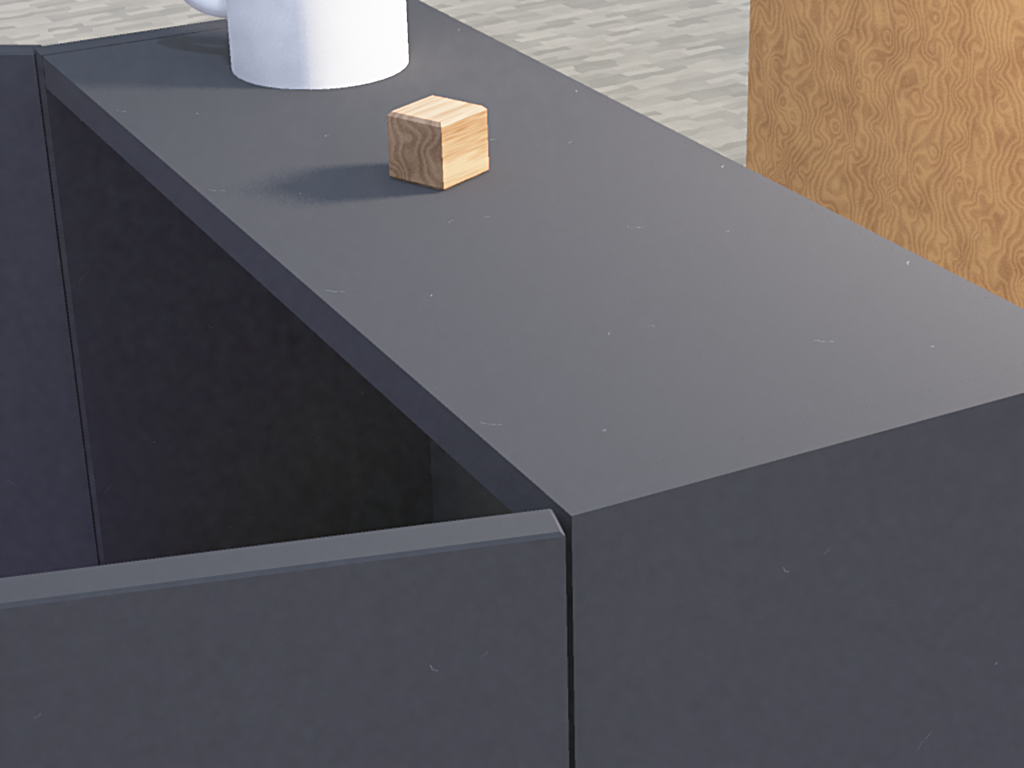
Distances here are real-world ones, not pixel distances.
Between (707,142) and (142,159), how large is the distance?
2994 mm

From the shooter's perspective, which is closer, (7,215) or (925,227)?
(7,215)

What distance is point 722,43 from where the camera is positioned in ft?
14.17

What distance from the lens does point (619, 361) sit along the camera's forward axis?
1.971 ft

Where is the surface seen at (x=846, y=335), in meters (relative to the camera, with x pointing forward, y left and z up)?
(0.614, -0.099, 0.014)

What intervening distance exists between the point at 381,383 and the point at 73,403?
1.343 ft

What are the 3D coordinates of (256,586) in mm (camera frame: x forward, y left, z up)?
(497, 62, -49)

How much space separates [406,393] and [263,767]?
12.9 cm

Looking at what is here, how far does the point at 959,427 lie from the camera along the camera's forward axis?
22.34 inches

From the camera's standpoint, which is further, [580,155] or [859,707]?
[580,155]

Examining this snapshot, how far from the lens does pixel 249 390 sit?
1.02 meters

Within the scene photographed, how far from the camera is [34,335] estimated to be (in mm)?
976

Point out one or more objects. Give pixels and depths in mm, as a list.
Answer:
- block (437, 142): 730 mm

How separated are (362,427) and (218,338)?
0.321 ft

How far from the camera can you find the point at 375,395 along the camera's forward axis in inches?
41.59

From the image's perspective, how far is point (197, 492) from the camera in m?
1.03

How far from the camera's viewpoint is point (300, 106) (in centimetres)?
83.4

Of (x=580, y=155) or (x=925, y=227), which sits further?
(x=925, y=227)
